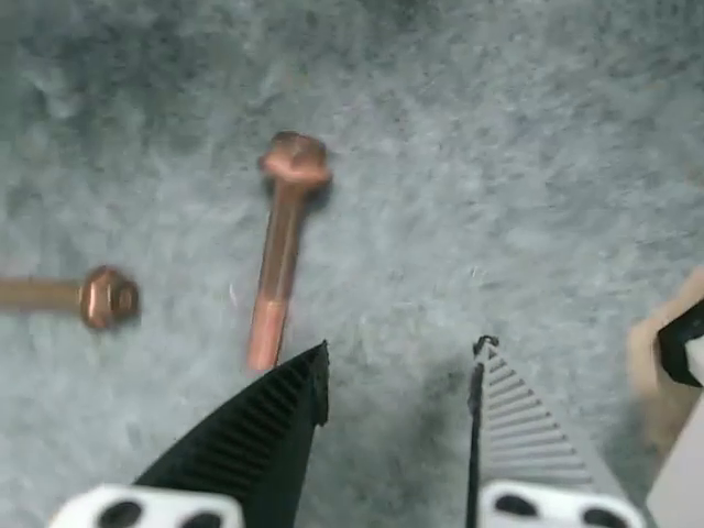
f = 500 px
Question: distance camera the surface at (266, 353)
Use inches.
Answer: 6.3

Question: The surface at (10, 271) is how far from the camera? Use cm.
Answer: 17.0

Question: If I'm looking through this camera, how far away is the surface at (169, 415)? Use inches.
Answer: 7.2

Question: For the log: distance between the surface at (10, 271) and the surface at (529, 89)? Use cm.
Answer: 17.3

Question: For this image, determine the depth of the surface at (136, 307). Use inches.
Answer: 6.5

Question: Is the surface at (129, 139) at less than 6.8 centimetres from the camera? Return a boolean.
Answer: False

